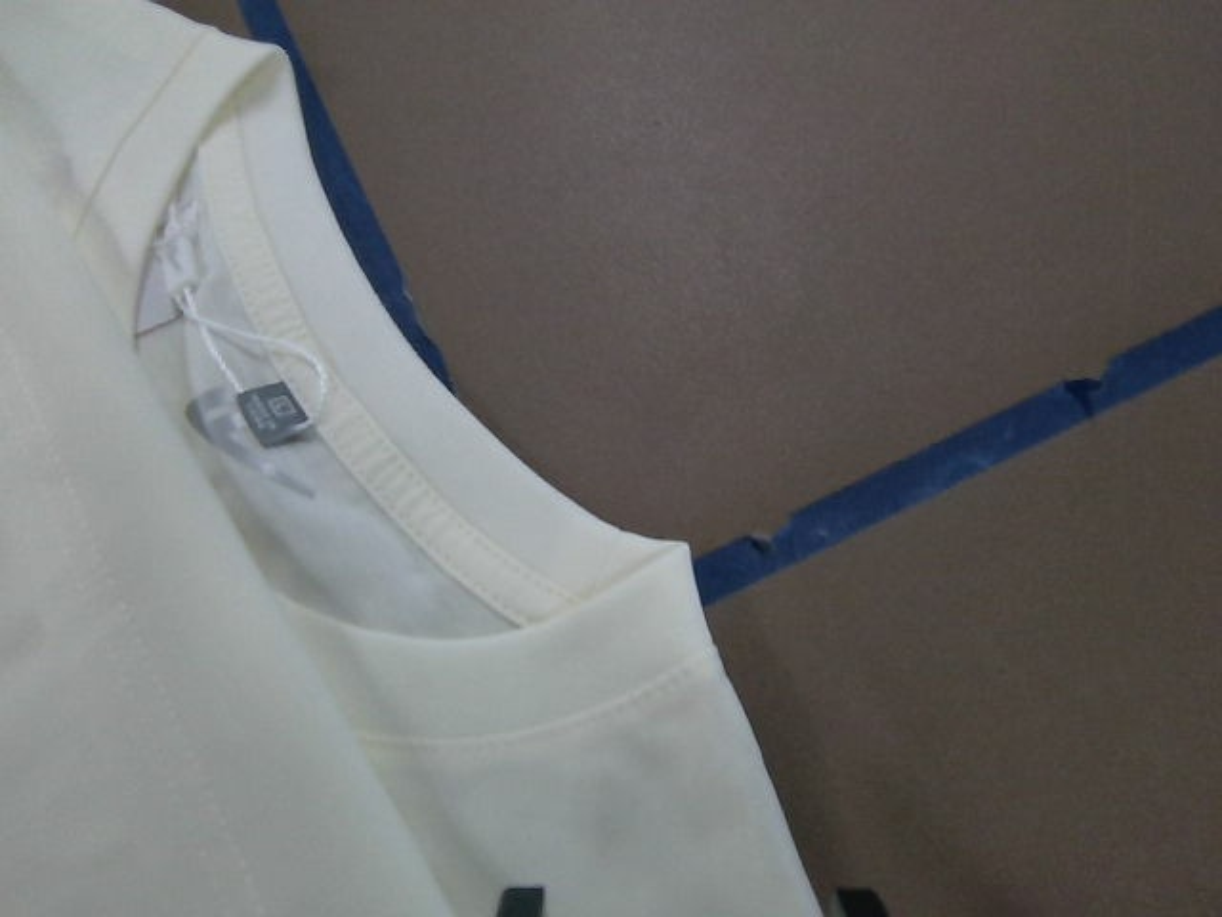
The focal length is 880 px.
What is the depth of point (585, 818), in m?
0.17
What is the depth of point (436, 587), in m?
0.19
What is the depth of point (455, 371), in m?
0.21
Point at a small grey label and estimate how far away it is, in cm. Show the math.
Pixel: (273, 415)
Endpoints: (248, 425), (294, 398)
Apparent span = sqrt((294 - 248)**2 + (425 - 398)**2) = 53 px
Real span ~ 1.2 cm
Depth = focal length * real span / apparent span = 880 * 1.2 / 53 = 19.9 cm
